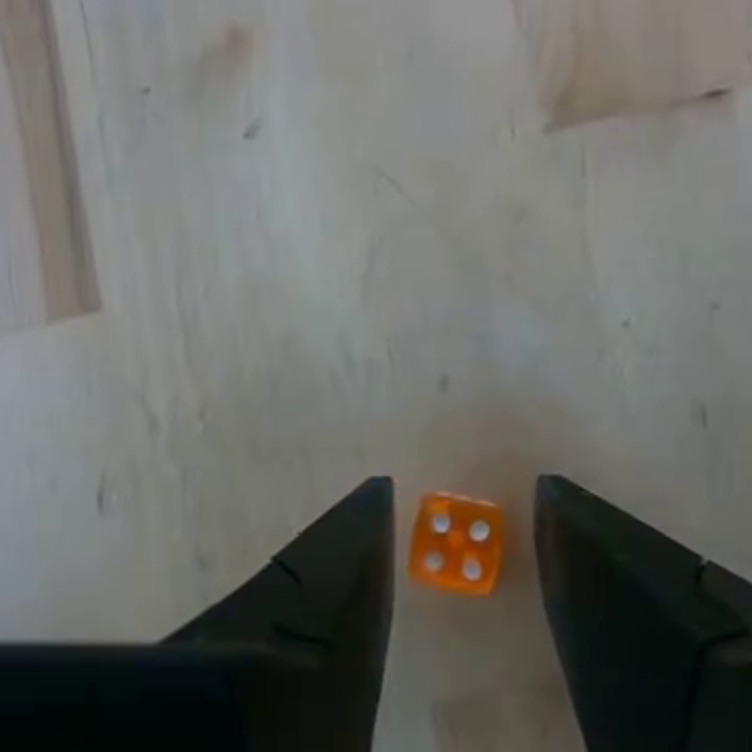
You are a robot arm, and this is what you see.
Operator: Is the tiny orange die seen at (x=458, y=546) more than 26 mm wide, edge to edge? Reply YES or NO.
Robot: NO
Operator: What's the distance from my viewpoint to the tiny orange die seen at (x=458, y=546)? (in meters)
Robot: 0.111
